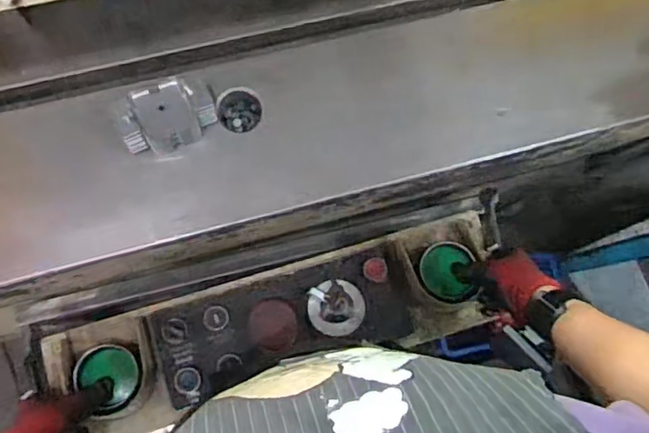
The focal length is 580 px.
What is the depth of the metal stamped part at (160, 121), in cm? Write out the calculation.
Endpoints: (116, 119), (217, 119)
Actual size: about 9.9 cm
Size in pixels = 217 - 116 = 101 px
Depth = focal length * actual size / size in pixels = 580 * 9.9 / 101 = 56.9 cm
